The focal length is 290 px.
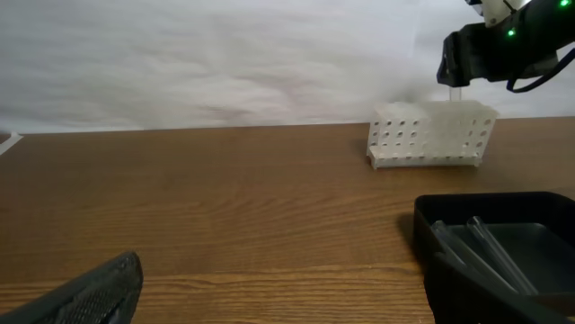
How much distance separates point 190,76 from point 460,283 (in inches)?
23.18

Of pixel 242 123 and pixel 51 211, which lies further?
pixel 242 123

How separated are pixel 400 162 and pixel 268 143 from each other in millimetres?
243

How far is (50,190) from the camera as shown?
0.45 metres

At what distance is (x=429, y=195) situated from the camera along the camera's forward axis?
0.34 meters

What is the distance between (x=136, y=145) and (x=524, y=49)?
0.61 meters

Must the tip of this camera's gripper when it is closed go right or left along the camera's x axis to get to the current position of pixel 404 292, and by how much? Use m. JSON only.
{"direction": "right", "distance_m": 0.122}

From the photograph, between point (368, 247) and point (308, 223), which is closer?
point (368, 247)

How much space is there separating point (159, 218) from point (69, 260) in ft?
0.35

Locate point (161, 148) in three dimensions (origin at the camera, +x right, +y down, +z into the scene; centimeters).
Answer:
(-23.3, -2.9, 56.5)

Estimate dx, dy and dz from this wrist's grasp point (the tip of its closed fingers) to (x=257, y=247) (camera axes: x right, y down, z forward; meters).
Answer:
(-0.028, 0.063, 0.245)

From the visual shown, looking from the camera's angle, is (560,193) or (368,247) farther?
(560,193)

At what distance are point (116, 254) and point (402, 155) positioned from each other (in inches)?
16.93

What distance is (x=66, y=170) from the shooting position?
19.61 inches

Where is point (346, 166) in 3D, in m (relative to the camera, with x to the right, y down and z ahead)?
(0.110, 0.005, 0.494)

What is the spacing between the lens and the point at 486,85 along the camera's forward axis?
0.61 meters

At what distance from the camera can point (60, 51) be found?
54.7 cm

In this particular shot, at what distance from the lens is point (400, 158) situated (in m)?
0.48

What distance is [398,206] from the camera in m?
0.40

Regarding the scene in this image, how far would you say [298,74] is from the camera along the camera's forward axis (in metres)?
0.58

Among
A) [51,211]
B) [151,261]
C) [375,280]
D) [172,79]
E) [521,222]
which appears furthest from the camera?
[172,79]

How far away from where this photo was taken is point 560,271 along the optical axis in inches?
11.79

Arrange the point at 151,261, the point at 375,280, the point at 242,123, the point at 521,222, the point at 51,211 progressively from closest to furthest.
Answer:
1. the point at 375,280
2. the point at 151,261
3. the point at 521,222
4. the point at 51,211
5. the point at 242,123

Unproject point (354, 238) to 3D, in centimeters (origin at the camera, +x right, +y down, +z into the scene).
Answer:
(8.8, 9.0, 35.0)

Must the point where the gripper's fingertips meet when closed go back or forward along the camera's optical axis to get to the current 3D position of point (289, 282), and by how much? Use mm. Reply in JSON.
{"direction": "forward", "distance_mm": 203}

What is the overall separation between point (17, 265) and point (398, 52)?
67.0 centimetres

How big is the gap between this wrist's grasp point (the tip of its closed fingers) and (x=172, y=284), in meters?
0.25
